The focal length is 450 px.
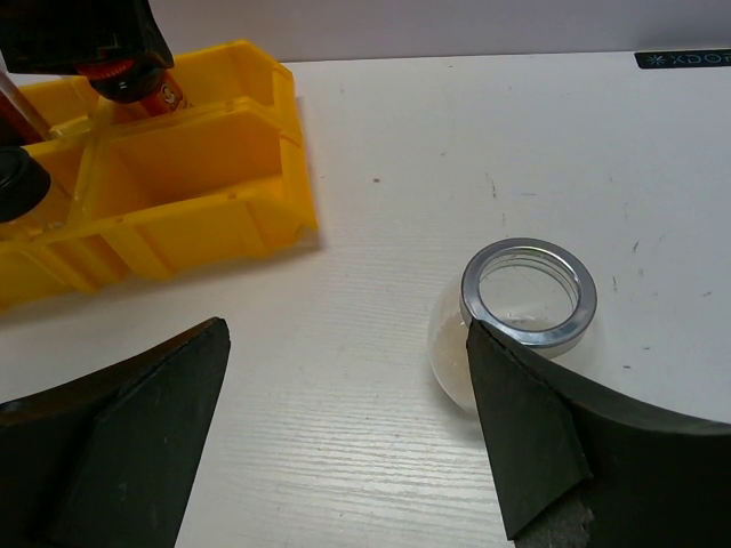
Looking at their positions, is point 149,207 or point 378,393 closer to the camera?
point 378,393

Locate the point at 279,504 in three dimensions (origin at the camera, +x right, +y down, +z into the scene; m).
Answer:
(-0.055, 0.143, 0.284)

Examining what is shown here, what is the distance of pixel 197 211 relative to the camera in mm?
342

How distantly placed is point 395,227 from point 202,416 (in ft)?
0.980

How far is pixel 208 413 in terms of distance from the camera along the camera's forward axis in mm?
133

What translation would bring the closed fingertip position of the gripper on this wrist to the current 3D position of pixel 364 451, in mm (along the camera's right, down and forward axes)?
(6, 97, 147)

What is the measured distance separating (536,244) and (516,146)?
234 mm

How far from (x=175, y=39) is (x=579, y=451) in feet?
2.205

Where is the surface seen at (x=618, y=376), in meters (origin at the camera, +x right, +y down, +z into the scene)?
(0.173, 0.065, 0.303)

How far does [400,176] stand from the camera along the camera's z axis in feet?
1.443

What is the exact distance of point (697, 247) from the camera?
35.4 cm

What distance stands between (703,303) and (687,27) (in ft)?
1.156

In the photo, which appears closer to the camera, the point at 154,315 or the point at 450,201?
the point at 154,315

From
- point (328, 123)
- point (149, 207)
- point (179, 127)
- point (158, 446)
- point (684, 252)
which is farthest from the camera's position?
point (328, 123)

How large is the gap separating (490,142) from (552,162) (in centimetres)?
6.4

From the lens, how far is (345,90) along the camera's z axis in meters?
0.532

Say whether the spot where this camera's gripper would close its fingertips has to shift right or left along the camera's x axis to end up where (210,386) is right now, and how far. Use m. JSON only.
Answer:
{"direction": "left", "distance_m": 0.040}

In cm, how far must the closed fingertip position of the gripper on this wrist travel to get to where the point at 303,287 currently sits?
23.4

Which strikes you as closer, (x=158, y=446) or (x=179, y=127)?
(x=158, y=446)

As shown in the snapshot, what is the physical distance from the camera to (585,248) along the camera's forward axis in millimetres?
366

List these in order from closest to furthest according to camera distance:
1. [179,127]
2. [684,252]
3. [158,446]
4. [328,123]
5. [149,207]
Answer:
[158,446] → [684,252] → [179,127] → [149,207] → [328,123]

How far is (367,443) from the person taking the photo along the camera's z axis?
299 millimetres

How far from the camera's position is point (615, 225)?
14.80 inches

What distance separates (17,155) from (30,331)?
0.149m

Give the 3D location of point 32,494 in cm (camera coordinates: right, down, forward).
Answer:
(-4.8, 3.1, 6.4)

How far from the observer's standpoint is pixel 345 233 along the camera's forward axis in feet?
1.332

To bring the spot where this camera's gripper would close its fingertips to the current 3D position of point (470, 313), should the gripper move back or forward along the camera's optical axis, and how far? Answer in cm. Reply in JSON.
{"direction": "forward", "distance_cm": 7.9}
